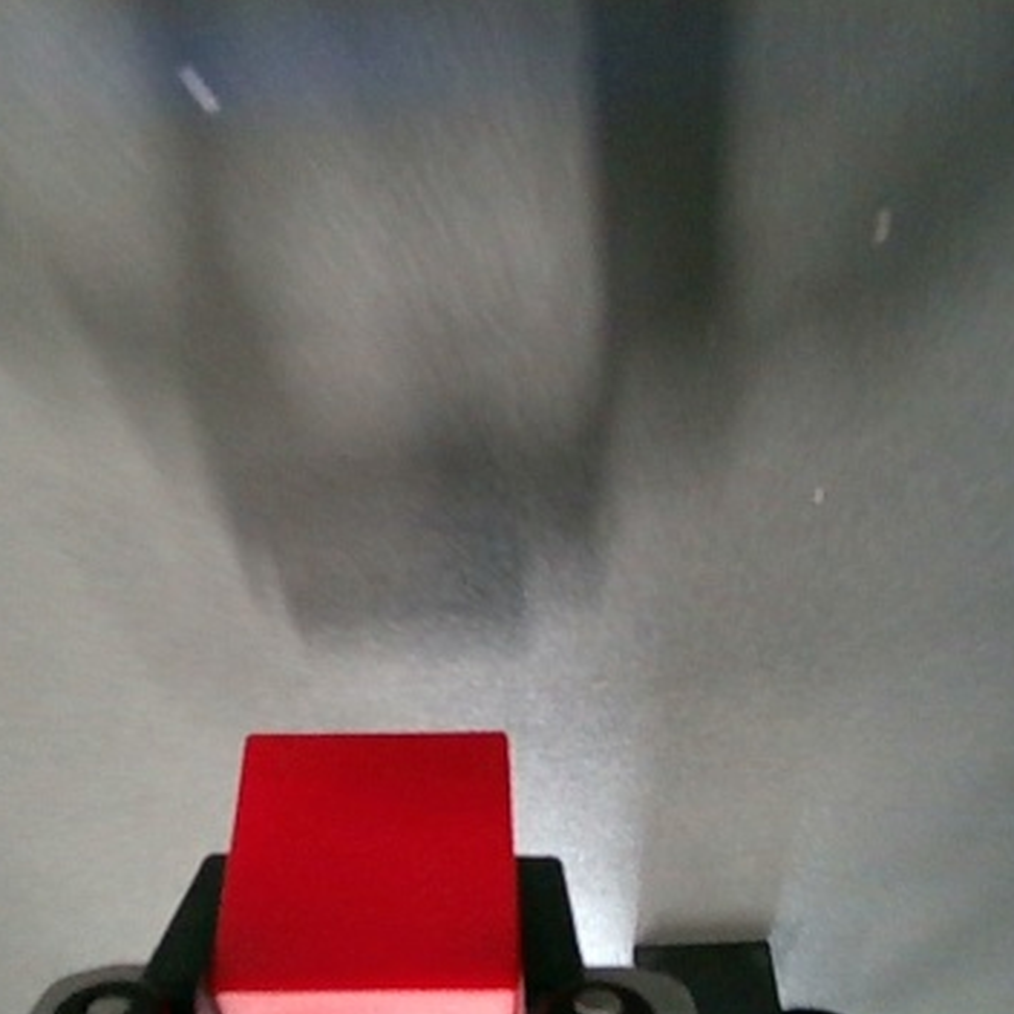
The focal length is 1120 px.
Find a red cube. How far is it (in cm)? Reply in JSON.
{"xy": [370, 914], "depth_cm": 12.9}
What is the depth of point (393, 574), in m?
0.159
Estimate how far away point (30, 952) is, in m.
0.276
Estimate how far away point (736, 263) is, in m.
0.119
